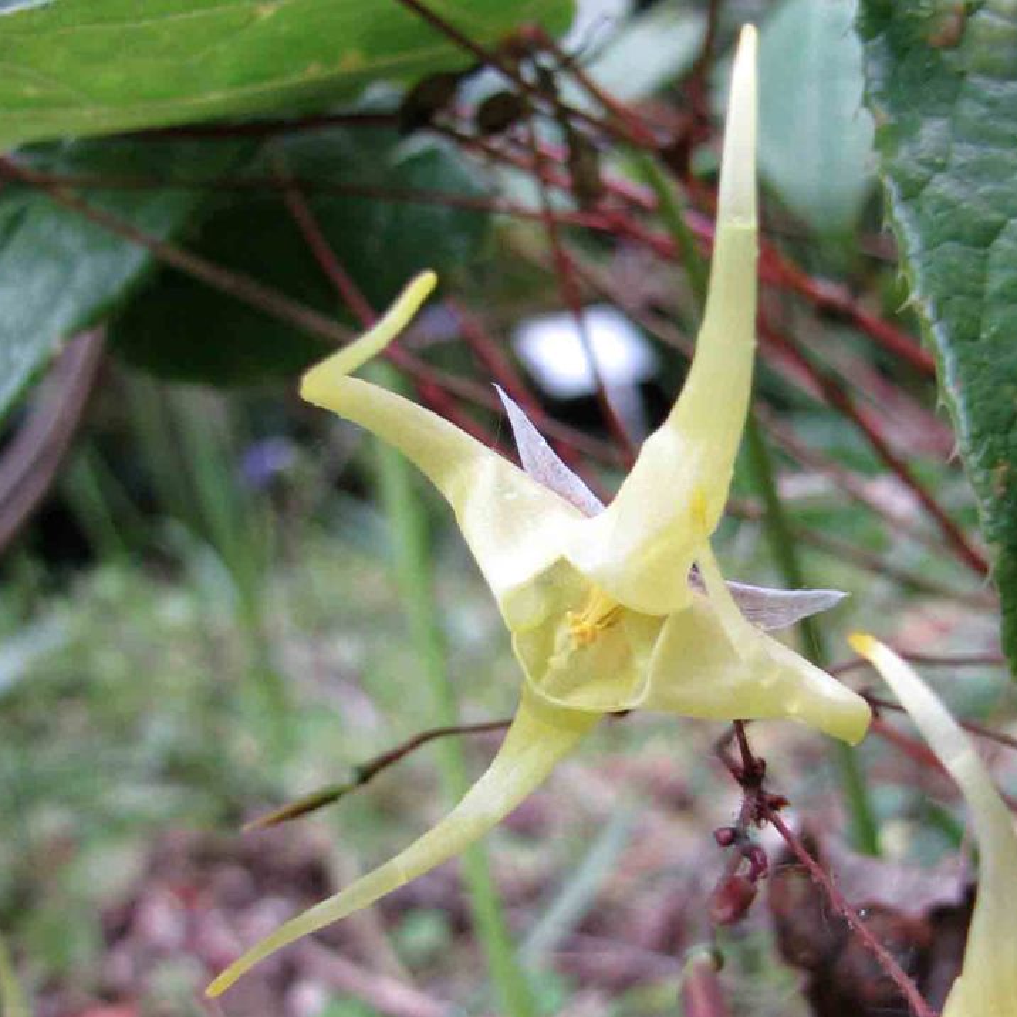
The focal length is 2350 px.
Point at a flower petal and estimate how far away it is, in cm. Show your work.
Pixel: (703, 402)
Edge pixels: (642, 607), (752, 26)
Size in pixels = sqrt((752 - 642)^2 + (607 - 26)^2) = 591 px
Physical size ≈ 2.3 cm
Depth = focal length * physical size / size in pixels = 2350 * 2.3 / 591 = 9.1 cm
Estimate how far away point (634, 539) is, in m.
0.092
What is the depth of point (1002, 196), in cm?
9.8
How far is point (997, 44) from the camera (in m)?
0.101
